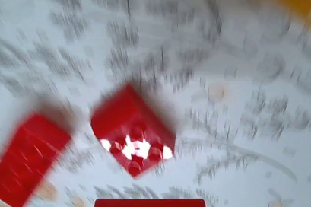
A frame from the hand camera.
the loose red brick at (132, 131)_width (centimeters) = 3.6
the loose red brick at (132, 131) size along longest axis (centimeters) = 5.2
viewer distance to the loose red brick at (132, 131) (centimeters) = 16.9
